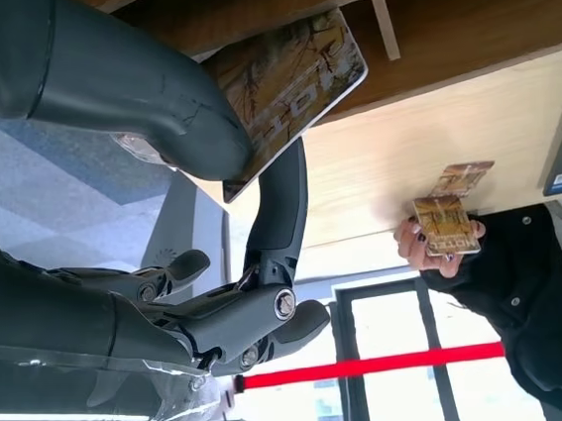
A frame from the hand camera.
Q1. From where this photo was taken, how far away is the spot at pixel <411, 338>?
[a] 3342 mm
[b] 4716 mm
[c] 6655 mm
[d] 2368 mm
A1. a

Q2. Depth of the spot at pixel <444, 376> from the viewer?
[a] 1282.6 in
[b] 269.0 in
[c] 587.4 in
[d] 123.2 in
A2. d

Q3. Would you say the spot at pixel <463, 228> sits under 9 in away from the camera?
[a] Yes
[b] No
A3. b

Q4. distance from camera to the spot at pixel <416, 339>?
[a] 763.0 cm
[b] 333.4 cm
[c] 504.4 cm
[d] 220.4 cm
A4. b

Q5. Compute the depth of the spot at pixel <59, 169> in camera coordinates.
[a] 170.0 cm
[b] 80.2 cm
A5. a

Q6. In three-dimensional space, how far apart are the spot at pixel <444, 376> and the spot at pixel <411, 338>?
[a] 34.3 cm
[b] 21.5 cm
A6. a

